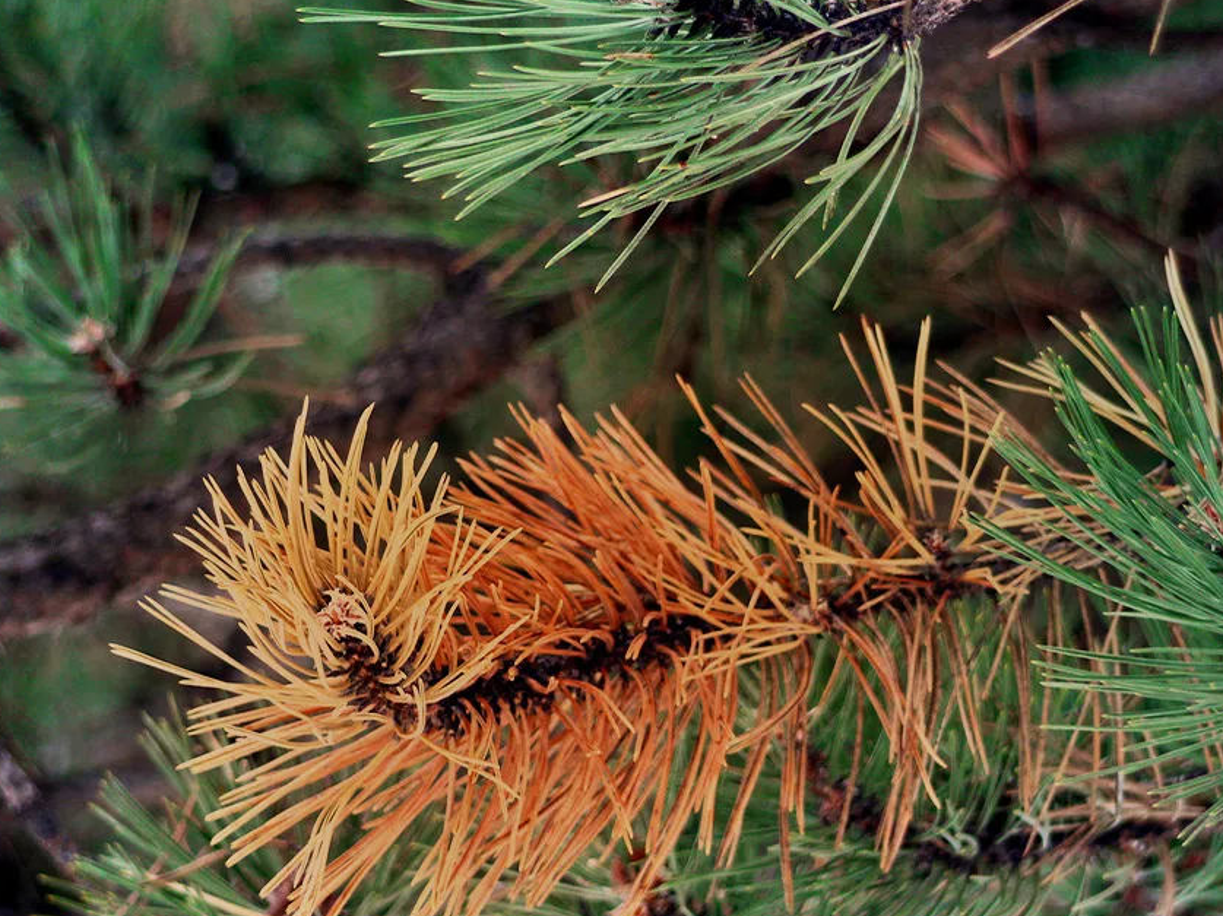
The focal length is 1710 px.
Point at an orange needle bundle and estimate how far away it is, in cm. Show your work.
Pixel: (580, 637)
Endpoints: (199, 728), (1022, 510)
Span in pixels = sqrt((1022 - 199)**2 + (728 - 510)**2) = 851 px
Physical span ~ 20.9 cm
Distance from the camera = focal length * physical span / span in pixels = 1710 * 20.9 / 851 = 42.0 cm
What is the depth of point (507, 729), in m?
0.403
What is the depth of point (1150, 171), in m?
0.742
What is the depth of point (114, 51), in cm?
66.4
